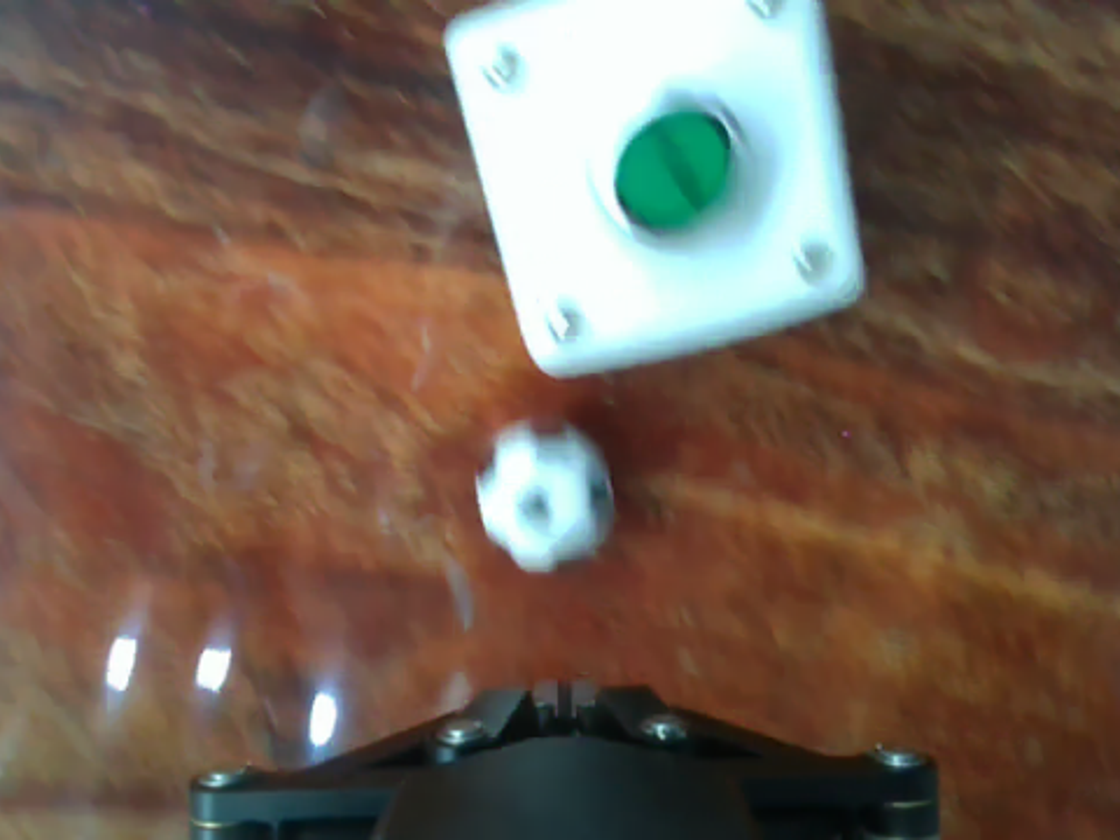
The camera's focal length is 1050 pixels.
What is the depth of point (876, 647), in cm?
30.1
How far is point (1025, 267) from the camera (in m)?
0.277
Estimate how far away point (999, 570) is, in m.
0.298
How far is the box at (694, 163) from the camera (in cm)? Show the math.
True size ≈ 6.6 cm
Opposite edges: (488, 198), (840, 140)
Size in pixels = √((840 − 488)² + (198 − 140)²) = 357 px
Depth = focal length × true size / size in pixels = 1050 × 6.6 / 357 = 19.4 cm
